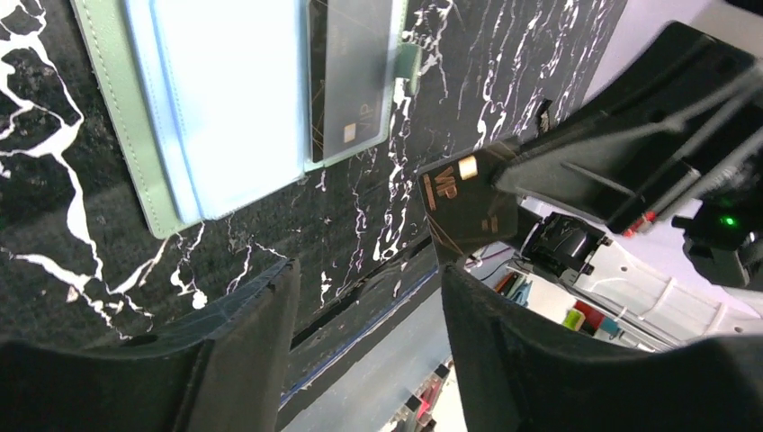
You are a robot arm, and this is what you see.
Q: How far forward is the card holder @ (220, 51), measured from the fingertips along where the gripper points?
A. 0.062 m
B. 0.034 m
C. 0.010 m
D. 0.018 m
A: A.
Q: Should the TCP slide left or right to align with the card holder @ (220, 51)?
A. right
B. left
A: B.
